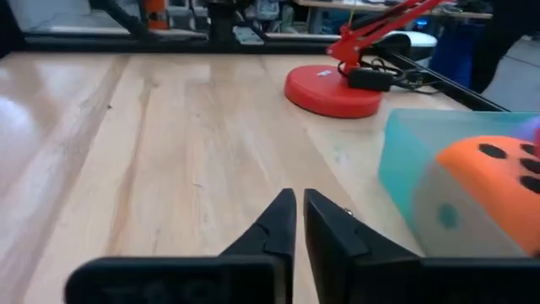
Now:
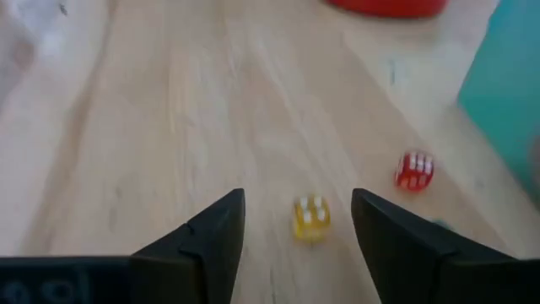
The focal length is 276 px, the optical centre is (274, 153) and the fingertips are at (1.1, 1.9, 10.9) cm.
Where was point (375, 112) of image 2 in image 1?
[323, 182]
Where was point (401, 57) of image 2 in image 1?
[344, 145]
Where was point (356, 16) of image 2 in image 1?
[316, 116]
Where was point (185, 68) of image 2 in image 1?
[197, 150]
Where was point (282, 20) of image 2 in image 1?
[264, 118]
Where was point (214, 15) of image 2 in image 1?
[217, 112]
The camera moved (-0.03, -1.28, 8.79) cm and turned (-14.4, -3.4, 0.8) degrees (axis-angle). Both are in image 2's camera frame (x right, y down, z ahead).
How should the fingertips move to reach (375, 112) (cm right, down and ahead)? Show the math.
In image 1: (323, 182)
Lens distortion: small
Without the rotation = (323, 182) rotated by (14.4, 3.4, -0.8) degrees = (340, 111)
Disparity in x = 340 - 375 = -35 px
Pixels from centre = 340 - 274 = 66 px
Depth = (focal length * move right - pixels from centre * move ahead) / disparity = (276 * (-0.03) - 66 * 8.79) / (-35) = (-8.28 - 580.14) / (-35) = -588.42 / (-35) = 16.8 cm
Right of the camera = (x - centre x) * depth / focal length = (375 - 274) * 16.8 / 276 = 6.1 cm
Down from the camera = (y - centre y) * depth / focal length = (112 - 153) * 16.8 / 276 = -2.5 cm
Offset = (right, down, depth) - fingertips = (6.1, -2.5, 16.8) - (1.1, 1.9, 10.9) = (5.0, -4.4, 5.9) cm
Between the fingers? no
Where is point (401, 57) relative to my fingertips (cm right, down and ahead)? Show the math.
In image 1: (344, 145)
Lens distortion: small
Without the rotation = (344, 145) rotated by (14.4, 3.4, -0.8) degrees = (364, 72)
Disparity in x = 364 - 401 = -37 px
Pixels from centre = 364 - 274 = 90 px
Depth = (focal length * move right - pixels from centre * move ahead) / disparity = (276 * (-0.03) - 90 * 8.79) / (-37) = (-8.28 - 791.1) / (-37) = -799.38 / (-37) = 21.6 cm
Right of the camera = (x - centre x) * depth / focal length = (401 - 274) * 21.6 / 276 = 9.9 cm
Down from the camera = (y - centre y) * depth / focal length = (57 - 153) * 21.6 / 276 = -7.5 cm
Offset = (right, down, depth) - fingertips = (9.9, -7.5, 21.6) - (1.1, 1.9, 10.9) = (8.8, -9.4, 10.7) cm
Between the fingers? no
